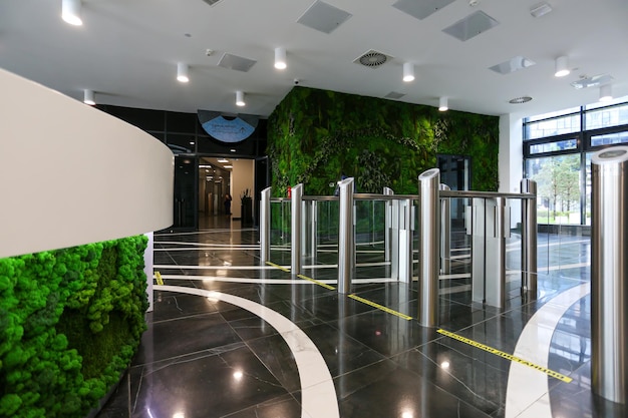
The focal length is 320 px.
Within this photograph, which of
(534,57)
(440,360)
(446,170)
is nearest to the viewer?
(440,360)

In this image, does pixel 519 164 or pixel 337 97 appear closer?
pixel 337 97

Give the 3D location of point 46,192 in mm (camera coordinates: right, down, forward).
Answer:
(-619, -37, 740)

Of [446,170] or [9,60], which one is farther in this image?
[446,170]

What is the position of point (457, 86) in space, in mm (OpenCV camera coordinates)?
(3365, -2861, 7477)

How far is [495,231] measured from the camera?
111 inches

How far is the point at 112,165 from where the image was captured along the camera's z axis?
1.04 m

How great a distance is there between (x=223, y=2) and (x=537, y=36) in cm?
482

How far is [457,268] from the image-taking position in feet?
14.7

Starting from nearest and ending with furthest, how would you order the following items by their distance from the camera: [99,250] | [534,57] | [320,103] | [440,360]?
[99,250], [440,360], [534,57], [320,103]

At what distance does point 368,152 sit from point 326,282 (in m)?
5.22

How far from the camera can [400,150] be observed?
873 cm

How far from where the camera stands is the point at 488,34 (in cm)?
502

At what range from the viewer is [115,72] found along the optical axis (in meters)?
6.48

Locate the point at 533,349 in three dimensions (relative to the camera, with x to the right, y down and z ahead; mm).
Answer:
(1380, 884, 2014)

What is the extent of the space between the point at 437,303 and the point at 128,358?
80.7 inches

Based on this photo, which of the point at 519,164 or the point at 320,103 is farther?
the point at 519,164

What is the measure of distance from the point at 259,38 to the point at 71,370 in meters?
5.13

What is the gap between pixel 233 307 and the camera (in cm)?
281

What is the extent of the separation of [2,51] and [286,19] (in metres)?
5.16

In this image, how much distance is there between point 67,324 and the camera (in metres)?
1.22

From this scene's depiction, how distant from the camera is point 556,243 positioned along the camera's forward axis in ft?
16.1

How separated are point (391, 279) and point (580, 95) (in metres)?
8.12
